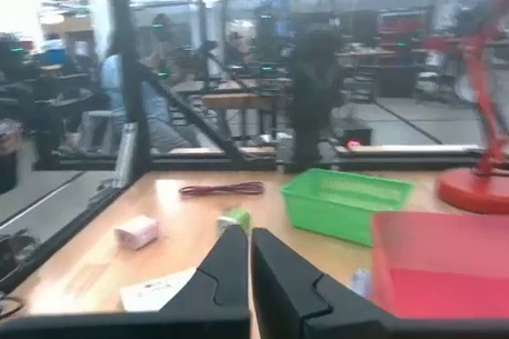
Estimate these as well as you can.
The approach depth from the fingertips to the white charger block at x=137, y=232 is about 13 inches.
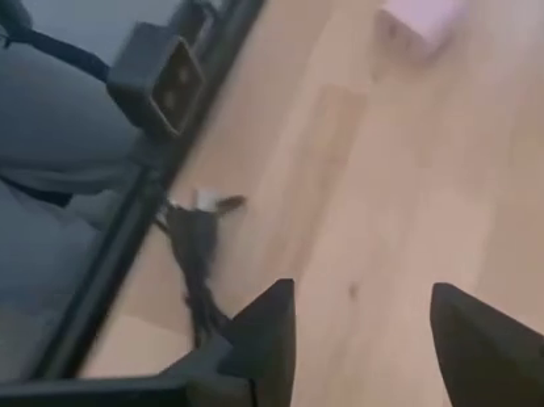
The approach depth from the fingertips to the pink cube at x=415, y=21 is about 8 inches.
